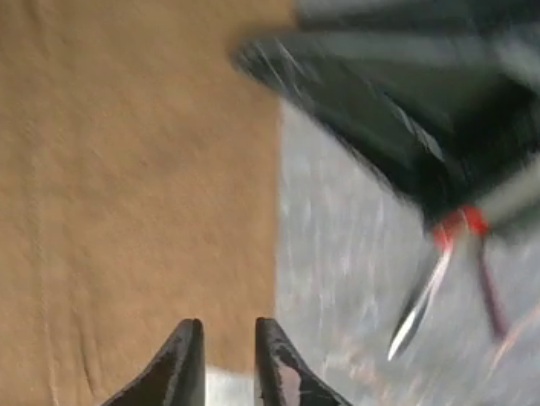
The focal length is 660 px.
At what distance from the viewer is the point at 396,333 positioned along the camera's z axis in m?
0.384

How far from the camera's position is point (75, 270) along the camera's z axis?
23.9 cm

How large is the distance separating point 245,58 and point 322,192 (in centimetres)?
10.5

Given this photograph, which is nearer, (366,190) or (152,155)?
(152,155)

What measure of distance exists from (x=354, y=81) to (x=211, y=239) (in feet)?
0.290

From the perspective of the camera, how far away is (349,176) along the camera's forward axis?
1.021ft

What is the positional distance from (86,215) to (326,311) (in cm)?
15.4

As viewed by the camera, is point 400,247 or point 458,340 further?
point 458,340

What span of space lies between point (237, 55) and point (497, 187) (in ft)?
0.294

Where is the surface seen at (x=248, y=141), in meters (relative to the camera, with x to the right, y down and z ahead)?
(-0.008, -0.022, 0.248)

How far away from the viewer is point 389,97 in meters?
0.208

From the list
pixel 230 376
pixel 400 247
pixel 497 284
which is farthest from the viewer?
pixel 497 284

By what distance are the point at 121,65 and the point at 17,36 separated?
34 millimetres

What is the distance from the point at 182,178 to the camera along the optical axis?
0.243 m

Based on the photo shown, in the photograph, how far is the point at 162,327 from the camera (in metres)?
0.266

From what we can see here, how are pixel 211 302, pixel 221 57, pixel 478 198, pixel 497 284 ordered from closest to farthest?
pixel 478 198 → pixel 221 57 → pixel 211 302 → pixel 497 284

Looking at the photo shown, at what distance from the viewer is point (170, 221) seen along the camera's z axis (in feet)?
0.818

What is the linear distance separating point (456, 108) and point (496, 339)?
298 millimetres

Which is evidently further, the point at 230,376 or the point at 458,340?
the point at 458,340

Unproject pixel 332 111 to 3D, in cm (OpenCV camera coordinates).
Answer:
(2.0, -3.0, 22.0)

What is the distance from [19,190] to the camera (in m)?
0.214

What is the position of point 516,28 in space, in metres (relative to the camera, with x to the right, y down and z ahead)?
(0.064, -0.045, 0.178)

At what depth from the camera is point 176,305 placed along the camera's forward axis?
0.265 meters
